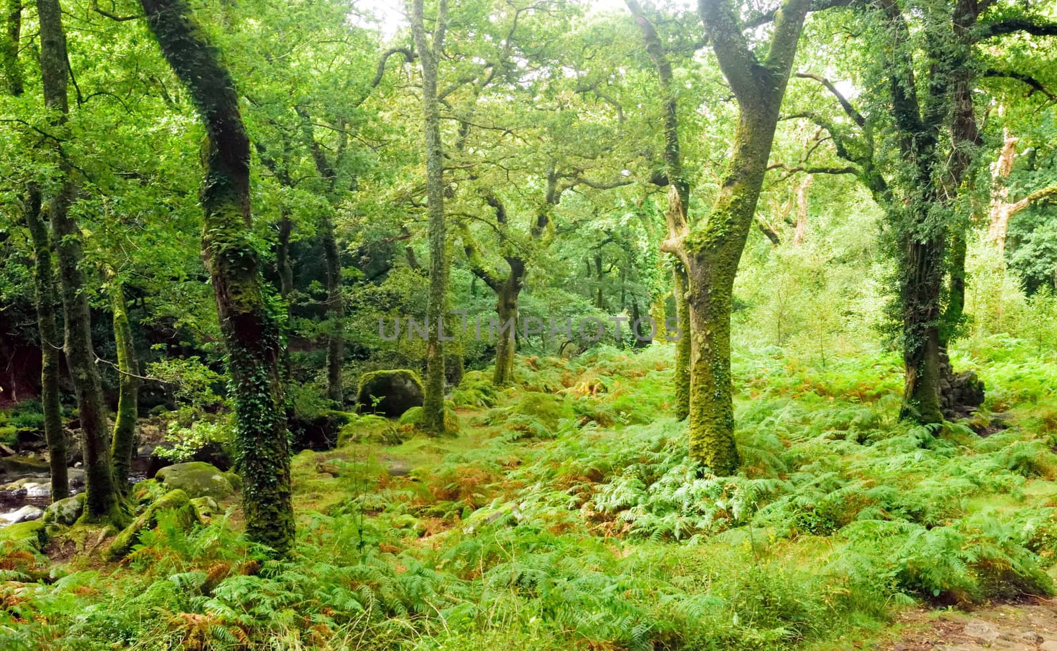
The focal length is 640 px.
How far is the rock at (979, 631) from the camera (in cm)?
446.9
